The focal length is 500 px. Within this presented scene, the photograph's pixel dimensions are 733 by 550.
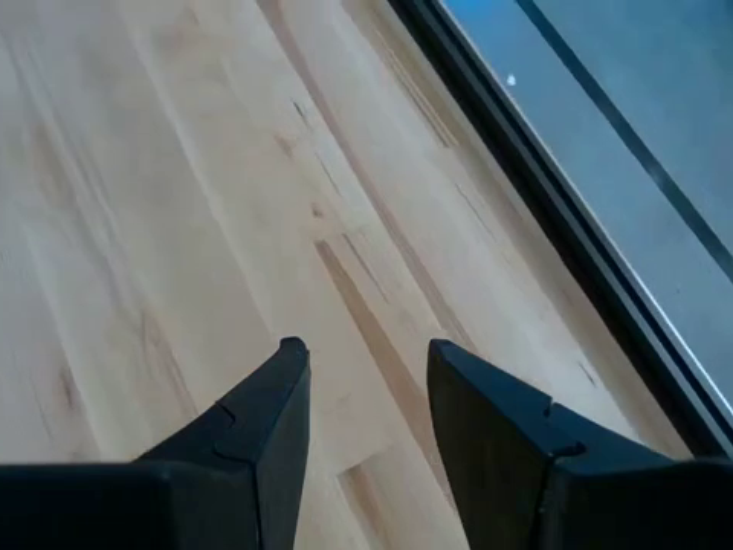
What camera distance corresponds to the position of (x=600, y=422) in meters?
0.278

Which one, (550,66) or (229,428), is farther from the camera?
(550,66)

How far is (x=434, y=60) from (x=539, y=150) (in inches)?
3.84

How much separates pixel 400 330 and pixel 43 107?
23.2 cm

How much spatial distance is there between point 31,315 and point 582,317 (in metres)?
0.296

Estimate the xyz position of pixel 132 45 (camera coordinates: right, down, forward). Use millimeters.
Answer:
(-143, -141, 291)

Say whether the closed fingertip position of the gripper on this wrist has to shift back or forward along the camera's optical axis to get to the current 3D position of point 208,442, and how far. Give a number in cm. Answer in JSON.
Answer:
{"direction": "back", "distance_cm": 4.9}

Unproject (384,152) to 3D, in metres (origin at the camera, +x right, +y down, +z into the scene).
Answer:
(0.010, -0.077, 0.310)

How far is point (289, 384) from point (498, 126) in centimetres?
28.6

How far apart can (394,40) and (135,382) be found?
0.280 m

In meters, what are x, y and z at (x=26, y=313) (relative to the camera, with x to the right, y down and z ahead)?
(-0.159, 0.018, 0.219)

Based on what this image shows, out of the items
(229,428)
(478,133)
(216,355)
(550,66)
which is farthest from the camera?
(550,66)

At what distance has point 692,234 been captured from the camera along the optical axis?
1.623 m

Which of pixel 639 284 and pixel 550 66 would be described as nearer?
pixel 639 284

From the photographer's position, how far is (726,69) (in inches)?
79.23

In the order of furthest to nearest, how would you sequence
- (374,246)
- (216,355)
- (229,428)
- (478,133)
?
(478,133), (374,246), (216,355), (229,428)

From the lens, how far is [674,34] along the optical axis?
2.014 meters

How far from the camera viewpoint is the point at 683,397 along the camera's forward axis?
281mm

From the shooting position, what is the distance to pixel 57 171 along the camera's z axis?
0.815ft

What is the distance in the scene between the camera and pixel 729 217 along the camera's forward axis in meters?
1.697

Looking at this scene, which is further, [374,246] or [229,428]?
[374,246]

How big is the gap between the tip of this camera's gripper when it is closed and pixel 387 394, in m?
0.149

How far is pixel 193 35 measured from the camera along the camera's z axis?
0.305 meters

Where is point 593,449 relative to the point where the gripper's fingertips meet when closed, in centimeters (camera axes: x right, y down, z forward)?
(2.5, 0.3, -4.7)

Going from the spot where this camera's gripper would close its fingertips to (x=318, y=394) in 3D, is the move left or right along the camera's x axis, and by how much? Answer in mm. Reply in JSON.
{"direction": "left", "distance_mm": 26}

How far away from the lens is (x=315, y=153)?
296 mm

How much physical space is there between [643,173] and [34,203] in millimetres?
1809
